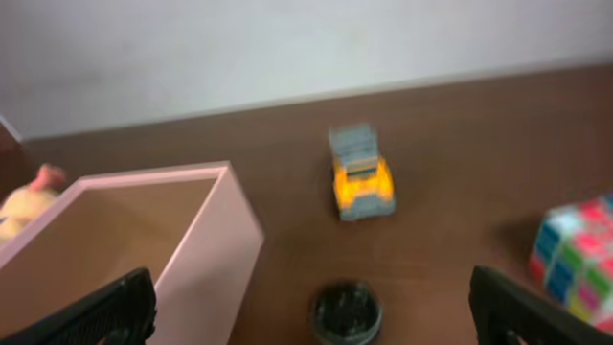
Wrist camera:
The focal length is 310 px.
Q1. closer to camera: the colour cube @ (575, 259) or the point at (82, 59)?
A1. the colour cube @ (575, 259)

